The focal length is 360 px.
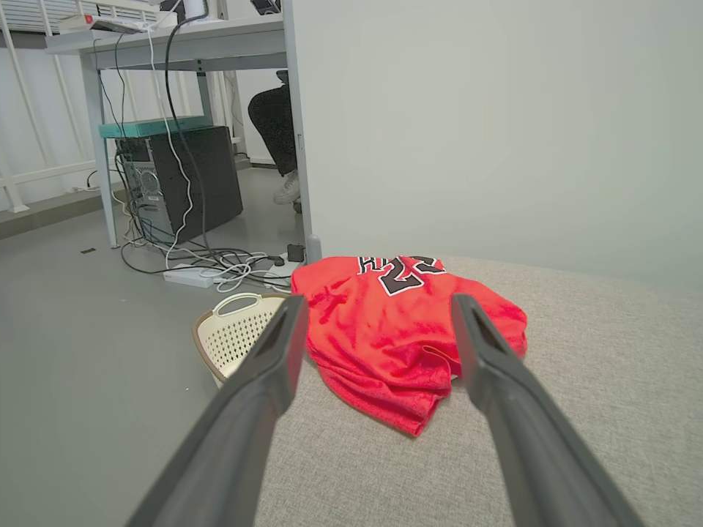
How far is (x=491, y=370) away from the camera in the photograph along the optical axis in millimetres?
74

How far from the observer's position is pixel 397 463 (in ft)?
0.79

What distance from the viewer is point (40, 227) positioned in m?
2.00

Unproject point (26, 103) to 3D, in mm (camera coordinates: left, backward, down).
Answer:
(1668, -1953, -823)

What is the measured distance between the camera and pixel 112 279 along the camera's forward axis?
56.65 inches

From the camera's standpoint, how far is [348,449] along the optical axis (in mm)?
257

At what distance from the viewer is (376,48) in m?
0.76

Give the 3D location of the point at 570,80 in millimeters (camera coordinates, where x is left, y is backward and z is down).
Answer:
(-401, -625, -338)

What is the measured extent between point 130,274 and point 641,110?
5.447 ft

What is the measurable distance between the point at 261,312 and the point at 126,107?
2177 mm

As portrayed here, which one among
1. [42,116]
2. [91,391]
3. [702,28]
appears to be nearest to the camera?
[702,28]

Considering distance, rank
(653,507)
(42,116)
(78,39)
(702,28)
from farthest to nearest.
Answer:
(42,116) > (78,39) > (702,28) > (653,507)

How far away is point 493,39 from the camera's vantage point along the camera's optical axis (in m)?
0.66

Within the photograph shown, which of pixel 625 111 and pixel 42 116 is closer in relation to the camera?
pixel 625 111

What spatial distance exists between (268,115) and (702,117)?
1386 mm

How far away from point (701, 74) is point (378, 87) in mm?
588

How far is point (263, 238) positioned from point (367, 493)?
162.0 centimetres

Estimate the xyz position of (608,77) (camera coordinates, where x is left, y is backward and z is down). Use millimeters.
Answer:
(-455, -597, -333)

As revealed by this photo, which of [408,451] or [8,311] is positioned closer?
[408,451]

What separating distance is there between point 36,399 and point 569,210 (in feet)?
4.26

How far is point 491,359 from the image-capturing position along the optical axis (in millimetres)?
76

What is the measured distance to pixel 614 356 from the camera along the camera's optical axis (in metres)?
0.31

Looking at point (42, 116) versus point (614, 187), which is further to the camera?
point (42, 116)
